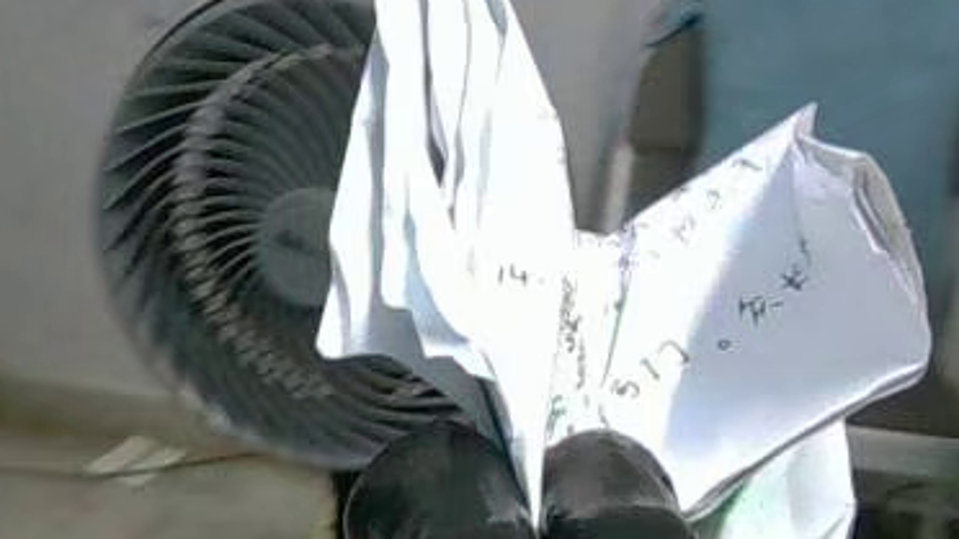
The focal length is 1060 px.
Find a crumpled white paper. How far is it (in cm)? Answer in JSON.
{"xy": [599, 295], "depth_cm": 11.9}
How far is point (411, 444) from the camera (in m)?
0.089
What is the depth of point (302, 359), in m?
0.532
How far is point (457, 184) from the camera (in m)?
0.100
